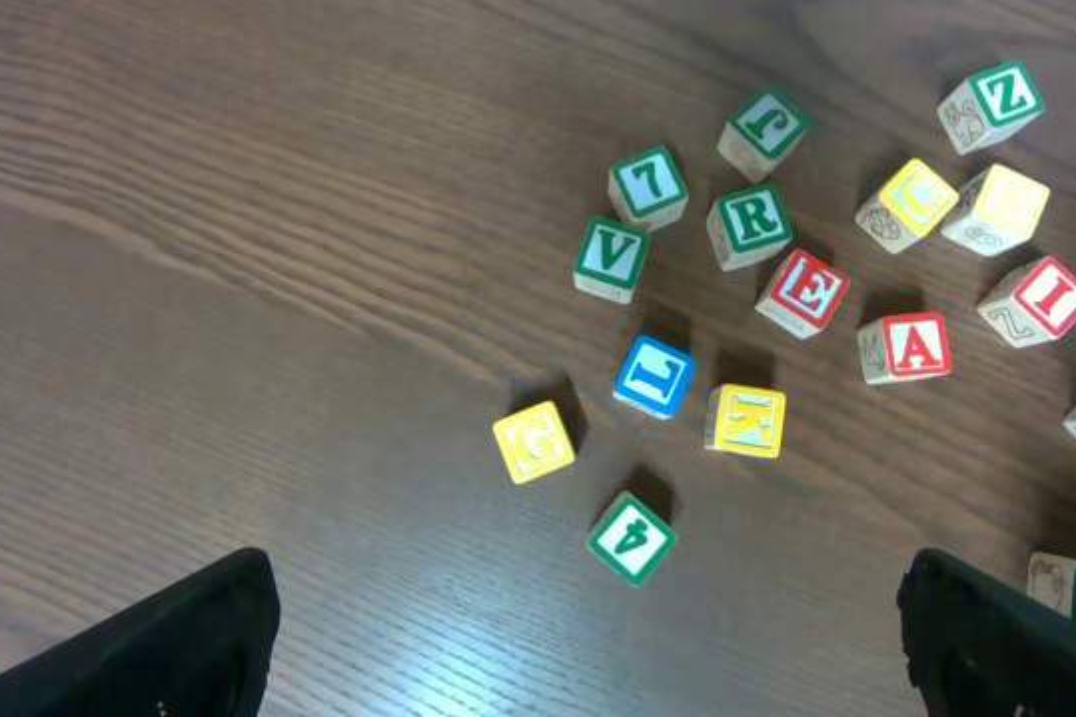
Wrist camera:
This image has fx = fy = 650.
If the wrist camera were aimed at the yellow-topped cube at <993, 218>, which way should it pan to aim at the yellow cube at <532, 438>, left or right?
Options: left | right
=> left
If the image is read out row by row starting from the top, is the red-lettered wooden cube at <803, 296> reached before the yellow cube at <532, 438>?
Options: yes | no
=> yes
If the goal is to get the yellow-topped cube at <993, 218> nearer the photo's vertical midline, should I tap its left or right side?
Options: right | left
=> right
If every pixel's x is replaced by image width minus x, does the red-lettered wooden cube at <803, 296> then sit to the right or left of the yellow cube at <532, 438>?
Options: left | right
=> left
Is the red-lettered wooden cube at <803, 296> neither right of the centre nor in the exact middle of the photo?
Options: yes | no
=> no
